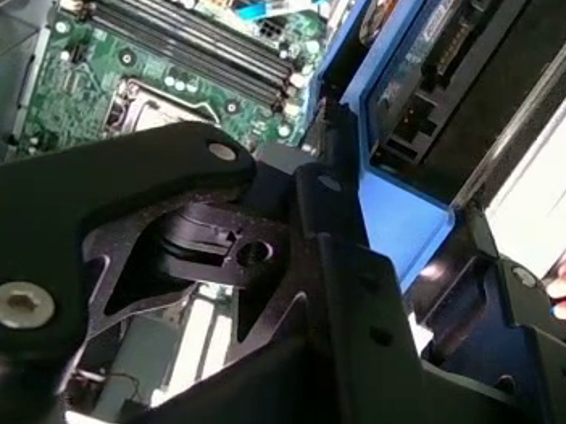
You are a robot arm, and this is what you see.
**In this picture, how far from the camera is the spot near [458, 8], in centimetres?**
about 12.9 centimeters

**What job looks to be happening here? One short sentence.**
A gripper seems to be working on the inside of an open computer.

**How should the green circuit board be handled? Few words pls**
By the edges, with static protection

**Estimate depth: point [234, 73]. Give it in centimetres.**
about 43.5 centimeters

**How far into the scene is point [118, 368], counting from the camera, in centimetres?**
about 43.0 centimeters

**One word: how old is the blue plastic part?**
Unknown

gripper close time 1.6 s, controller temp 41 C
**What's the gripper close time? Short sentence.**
The gripper close time is 1.6 s.

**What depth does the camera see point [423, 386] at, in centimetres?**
about 7.6 centimeters

